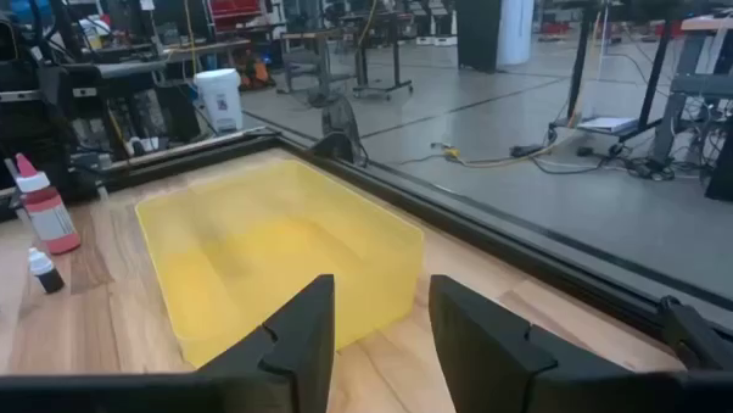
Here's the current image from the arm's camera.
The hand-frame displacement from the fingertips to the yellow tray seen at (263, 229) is 10.9 cm to the left, 12.0 cm down and 34.3 cm forward.
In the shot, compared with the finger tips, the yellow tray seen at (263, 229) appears higher.
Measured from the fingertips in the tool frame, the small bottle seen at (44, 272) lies 30.9 cm to the left, 12.7 cm down and 24.7 cm forward.
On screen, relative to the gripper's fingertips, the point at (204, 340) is lower.
